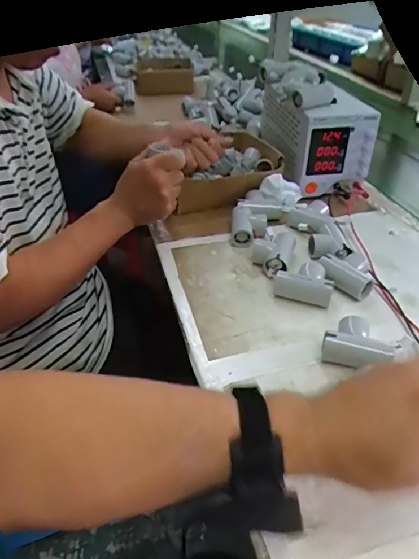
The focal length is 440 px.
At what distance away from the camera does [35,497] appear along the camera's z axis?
265 millimetres

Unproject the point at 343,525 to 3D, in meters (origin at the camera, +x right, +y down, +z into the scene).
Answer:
(0.108, 0.199, 0.358)

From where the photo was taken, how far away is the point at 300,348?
0.516 metres

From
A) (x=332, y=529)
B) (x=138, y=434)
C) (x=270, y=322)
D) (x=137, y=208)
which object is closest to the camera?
(x=138, y=434)

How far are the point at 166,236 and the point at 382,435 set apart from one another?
53.6 cm

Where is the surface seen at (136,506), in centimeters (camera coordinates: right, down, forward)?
(-5.0, 15.5, 30.1)

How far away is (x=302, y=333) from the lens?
0.534 meters

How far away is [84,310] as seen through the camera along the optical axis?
796 mm

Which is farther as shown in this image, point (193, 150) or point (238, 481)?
point (193, 150)

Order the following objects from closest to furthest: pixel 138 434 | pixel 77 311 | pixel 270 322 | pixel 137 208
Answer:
1. pixel 138 434
2. pixel 270 322
3. pixel 137 208
4. pixel 77 311

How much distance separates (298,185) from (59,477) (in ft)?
2.118

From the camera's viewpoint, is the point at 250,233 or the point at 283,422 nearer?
the point at 283,422

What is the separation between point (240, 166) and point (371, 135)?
23.1 cm

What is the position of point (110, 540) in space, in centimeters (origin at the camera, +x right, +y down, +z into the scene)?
(-23.3, 61.5, 104.4)

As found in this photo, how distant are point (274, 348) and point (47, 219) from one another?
470 mm

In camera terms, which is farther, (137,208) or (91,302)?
(91,302)

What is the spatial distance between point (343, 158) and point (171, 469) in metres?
0.639

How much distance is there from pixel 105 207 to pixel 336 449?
1.574ft

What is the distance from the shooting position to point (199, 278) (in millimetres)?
632

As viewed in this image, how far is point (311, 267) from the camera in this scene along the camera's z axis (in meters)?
0.598

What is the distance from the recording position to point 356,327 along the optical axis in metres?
0.506

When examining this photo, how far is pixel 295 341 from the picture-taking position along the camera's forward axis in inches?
20.72

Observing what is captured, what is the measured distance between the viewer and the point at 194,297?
599 mm
